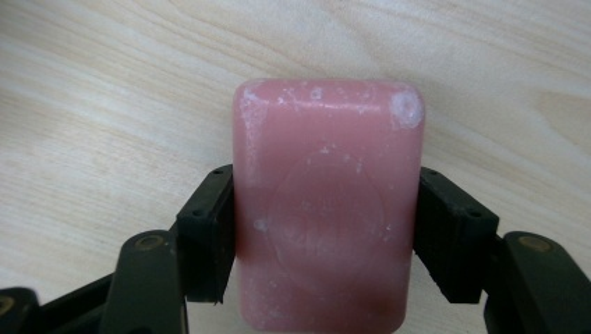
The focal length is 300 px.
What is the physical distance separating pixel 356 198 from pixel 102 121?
0.101 meters

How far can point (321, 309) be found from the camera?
0.083m

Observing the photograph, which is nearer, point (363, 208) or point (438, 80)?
point (363, 208)

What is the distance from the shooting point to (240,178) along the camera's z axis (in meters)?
0.081

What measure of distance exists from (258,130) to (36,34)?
101 mm

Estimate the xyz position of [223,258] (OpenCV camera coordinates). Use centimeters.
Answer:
(-1.8, 2.3, 7.7)

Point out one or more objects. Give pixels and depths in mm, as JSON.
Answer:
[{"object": "pink soap bar", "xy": [328, 209], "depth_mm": 78}]

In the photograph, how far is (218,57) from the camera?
0.110m

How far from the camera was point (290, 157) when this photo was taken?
0.076 metres

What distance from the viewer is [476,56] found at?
107mm

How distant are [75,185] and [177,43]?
7.0 cm

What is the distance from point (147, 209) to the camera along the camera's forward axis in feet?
0.399

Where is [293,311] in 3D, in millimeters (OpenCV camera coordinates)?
(0, 40, 84)

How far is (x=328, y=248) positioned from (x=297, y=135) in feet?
0.101

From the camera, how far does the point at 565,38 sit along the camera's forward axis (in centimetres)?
10.5

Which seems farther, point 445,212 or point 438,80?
point 438,80

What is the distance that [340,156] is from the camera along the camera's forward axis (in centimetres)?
7.5

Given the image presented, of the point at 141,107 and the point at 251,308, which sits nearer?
the point at 251,308
